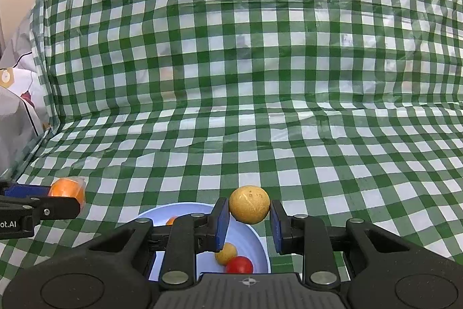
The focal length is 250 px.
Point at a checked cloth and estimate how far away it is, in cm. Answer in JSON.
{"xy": [323, 72], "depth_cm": 56.8}
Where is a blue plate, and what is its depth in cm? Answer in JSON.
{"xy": [241, 235], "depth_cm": 29.1}
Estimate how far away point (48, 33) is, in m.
0.47
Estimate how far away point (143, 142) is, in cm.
48.3
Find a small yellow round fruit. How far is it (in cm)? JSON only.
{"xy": [249, 201], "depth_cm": 13.2}
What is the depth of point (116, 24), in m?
0.49
